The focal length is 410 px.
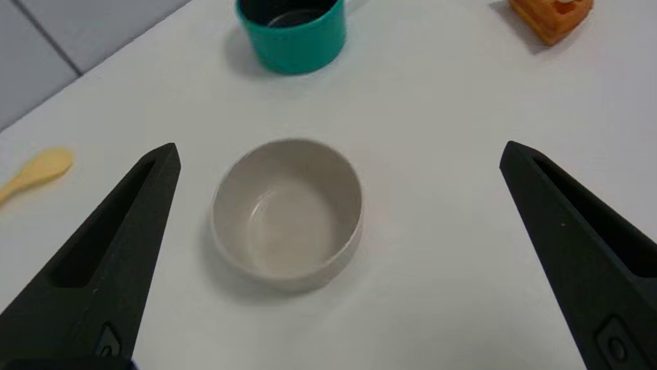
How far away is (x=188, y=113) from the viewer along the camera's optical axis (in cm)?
43.3

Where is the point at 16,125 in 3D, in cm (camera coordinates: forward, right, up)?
(46.1, -36.2, 6.8)

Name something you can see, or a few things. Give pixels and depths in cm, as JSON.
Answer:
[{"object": "bowl", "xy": [286, 212], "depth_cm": 35.2}]

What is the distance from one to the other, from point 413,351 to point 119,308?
0.826 feet

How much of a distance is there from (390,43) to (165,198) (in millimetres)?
387

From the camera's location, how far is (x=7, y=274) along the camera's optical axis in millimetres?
365

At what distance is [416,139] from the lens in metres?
0.377

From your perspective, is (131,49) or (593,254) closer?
(593,254)

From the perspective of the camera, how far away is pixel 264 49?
0.414m

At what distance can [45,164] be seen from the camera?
0.413 meters

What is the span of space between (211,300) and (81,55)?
357 mm

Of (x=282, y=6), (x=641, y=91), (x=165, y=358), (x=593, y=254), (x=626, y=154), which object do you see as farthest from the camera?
(x=282, y=6)

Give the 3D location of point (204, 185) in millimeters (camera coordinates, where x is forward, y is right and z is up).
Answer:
(385, -117, 0)

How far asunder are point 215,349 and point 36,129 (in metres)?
0.342

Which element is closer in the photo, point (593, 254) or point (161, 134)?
point (593, 254)

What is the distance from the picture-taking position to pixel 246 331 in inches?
12.34

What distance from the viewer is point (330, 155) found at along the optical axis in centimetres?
31.8

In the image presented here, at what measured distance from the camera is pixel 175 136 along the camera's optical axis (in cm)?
42.0
